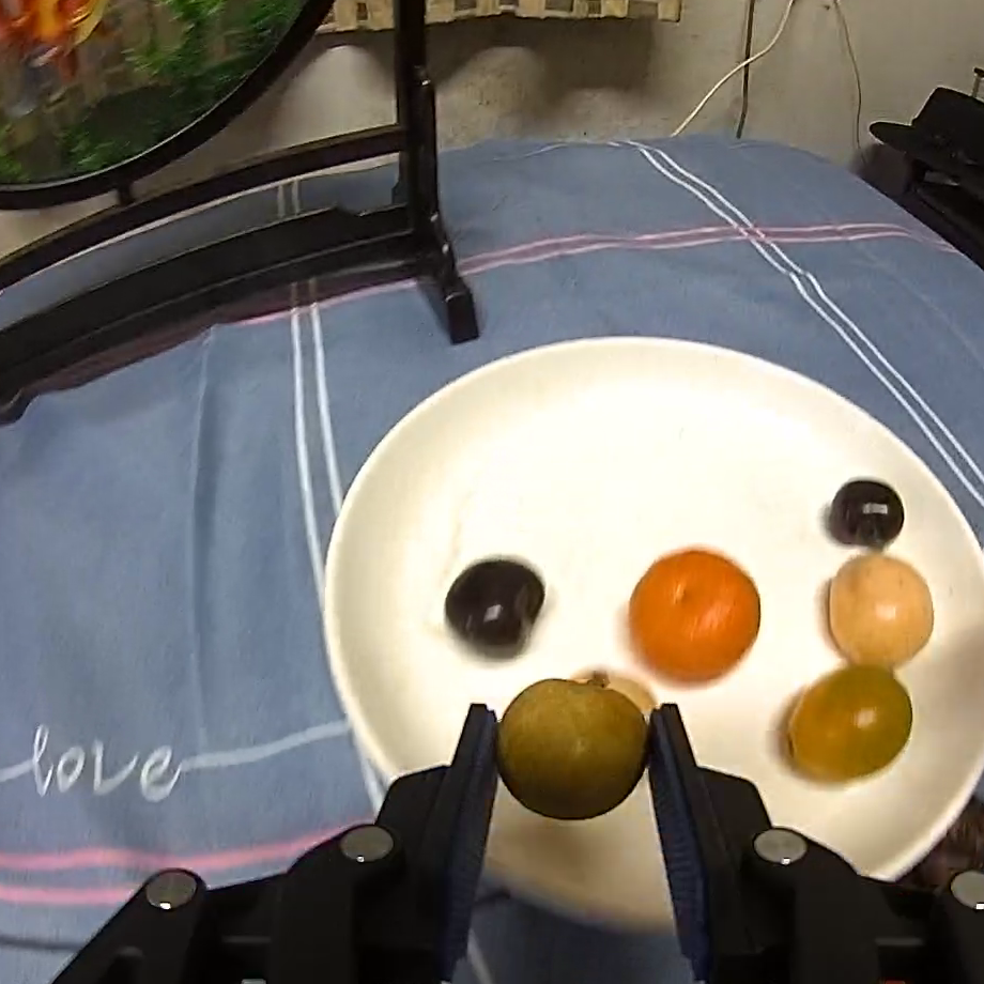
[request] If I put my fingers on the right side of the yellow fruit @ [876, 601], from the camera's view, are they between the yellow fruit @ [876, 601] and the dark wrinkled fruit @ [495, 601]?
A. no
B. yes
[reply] A.
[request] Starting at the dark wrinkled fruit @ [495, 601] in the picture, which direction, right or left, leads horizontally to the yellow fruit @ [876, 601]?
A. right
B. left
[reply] A.
